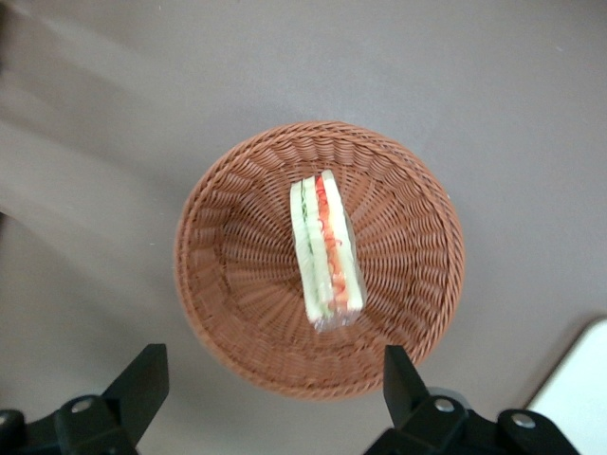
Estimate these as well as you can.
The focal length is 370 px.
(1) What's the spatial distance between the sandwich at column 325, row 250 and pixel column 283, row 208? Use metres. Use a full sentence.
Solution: A straight line from the sandwich at column 325, row 250 to pixel column 283, row 208 would be 0.099 m long.
